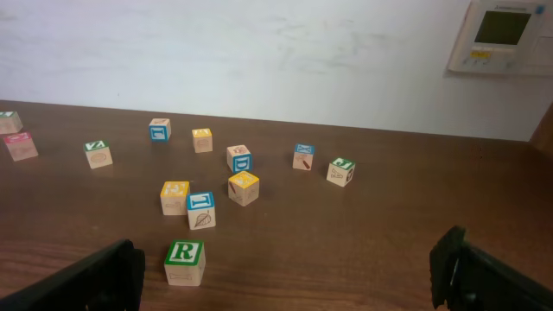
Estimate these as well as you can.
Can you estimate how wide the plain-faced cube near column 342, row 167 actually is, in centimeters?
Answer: 3.7 cm
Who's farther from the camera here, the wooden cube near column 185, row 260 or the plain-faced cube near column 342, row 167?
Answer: The plain-faced cube
